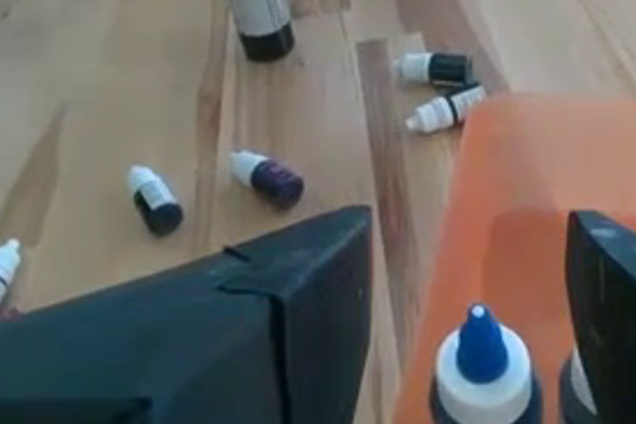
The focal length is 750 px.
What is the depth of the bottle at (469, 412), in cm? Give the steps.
Real size ≈ 3.1 cm
Endpoints: (431, 412), (540, 412)
Size in the image = 540 − 431 = 109 px
Depth = focal length × real size ÷ size in the image = 750 × 3.1 ÷ 109 = 21.3 cm
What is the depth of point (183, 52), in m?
0.50
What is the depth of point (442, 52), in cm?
44.7
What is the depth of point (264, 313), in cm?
6.3
